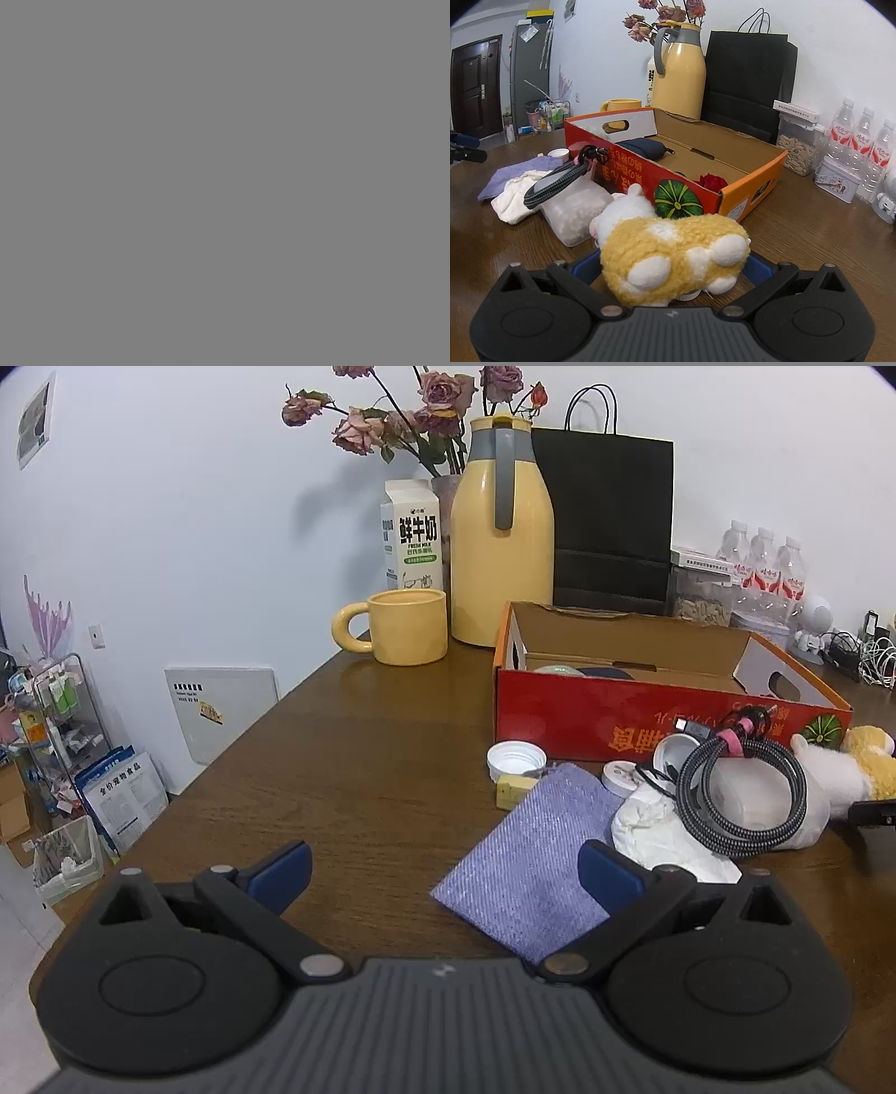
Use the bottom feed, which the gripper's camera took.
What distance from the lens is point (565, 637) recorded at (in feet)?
1.574

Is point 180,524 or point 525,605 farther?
point 180,524

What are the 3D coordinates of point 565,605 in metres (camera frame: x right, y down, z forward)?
(0.191, -0.215, 0.620)

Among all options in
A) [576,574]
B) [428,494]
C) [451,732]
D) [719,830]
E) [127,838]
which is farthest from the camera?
[127,838]

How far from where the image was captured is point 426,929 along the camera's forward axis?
191 mm

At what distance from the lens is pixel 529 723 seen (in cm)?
29.8

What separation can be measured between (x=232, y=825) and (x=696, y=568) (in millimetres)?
650

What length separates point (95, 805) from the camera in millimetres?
989

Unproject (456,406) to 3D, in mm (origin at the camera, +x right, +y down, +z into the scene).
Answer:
(14, -448, 430)

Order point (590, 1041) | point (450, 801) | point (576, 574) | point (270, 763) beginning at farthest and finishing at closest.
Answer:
point (576, 574)
point (270, 763)
point (450, 801)
point (590, 1041)

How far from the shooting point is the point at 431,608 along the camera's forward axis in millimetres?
466

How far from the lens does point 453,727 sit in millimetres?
362

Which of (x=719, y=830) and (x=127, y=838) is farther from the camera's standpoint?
(x=127, y=838)

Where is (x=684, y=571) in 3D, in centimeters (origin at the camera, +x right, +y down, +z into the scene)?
(36.2, -25.5, 51.9)

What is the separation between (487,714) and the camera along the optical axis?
381 mm

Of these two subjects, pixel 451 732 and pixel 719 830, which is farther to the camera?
pixel 451 732

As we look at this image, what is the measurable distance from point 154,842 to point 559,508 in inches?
25.87

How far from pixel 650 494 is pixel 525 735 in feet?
1.586

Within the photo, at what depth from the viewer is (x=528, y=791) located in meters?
0.251

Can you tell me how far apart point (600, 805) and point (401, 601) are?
388mm

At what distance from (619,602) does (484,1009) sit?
0.658 m

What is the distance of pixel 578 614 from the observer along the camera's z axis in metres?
0.460

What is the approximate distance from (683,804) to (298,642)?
0.868 metres
